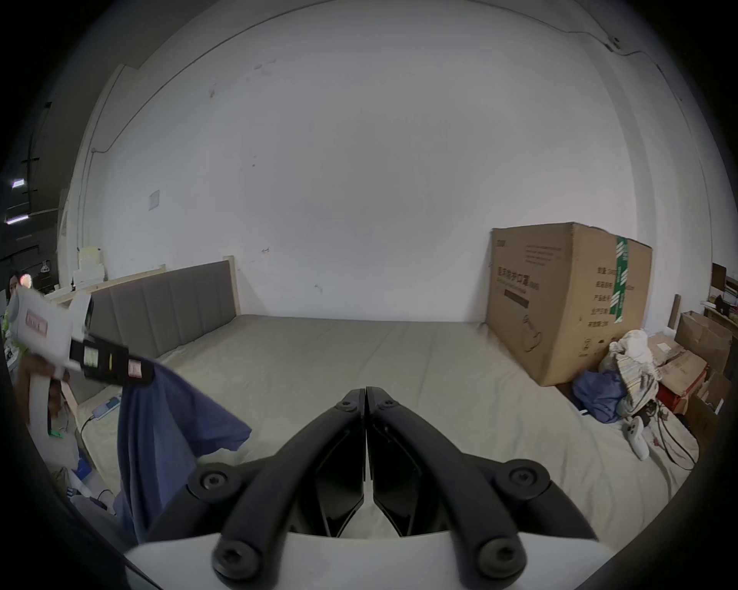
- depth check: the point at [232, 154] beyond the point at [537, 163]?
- Yes
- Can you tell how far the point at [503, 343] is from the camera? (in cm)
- Somewhere near 82.6 centimetres.
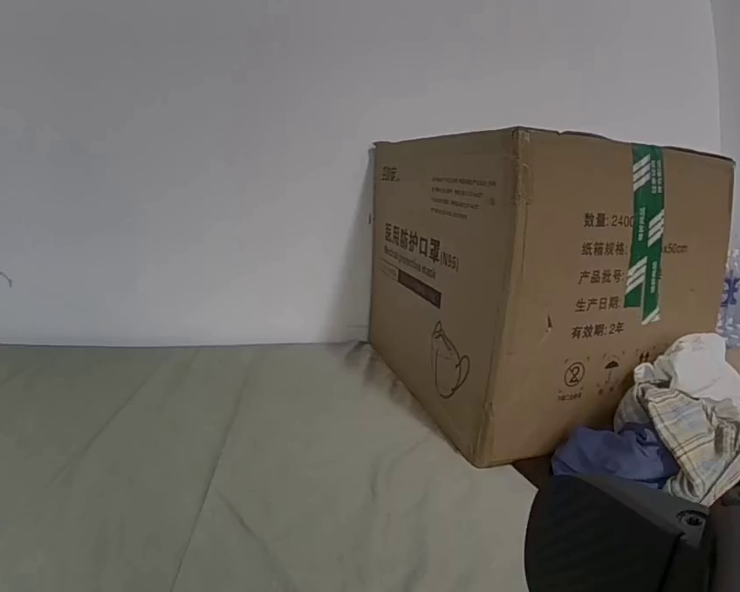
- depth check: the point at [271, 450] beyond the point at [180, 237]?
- No
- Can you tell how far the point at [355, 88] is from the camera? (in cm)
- Somewhere near 113.9 centimetres.
